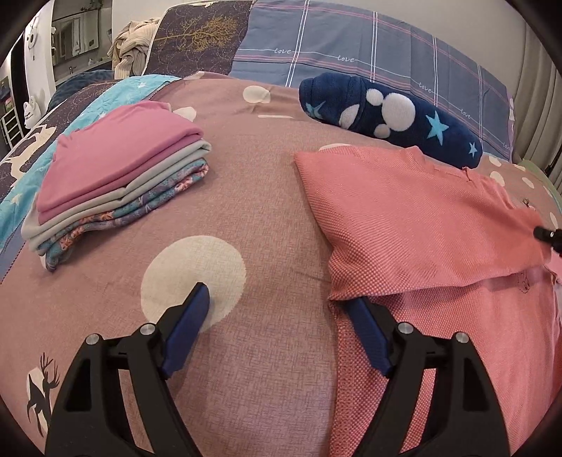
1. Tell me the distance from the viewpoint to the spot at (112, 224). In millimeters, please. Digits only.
146
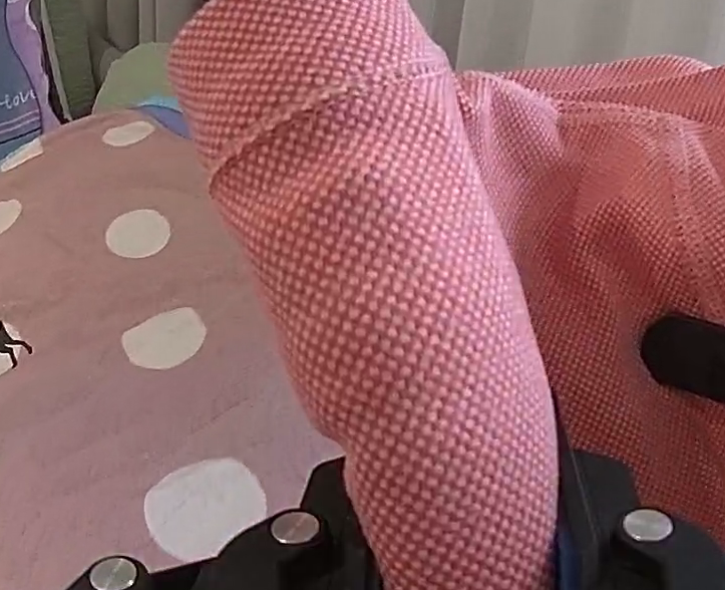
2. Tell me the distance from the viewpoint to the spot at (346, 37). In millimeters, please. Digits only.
82
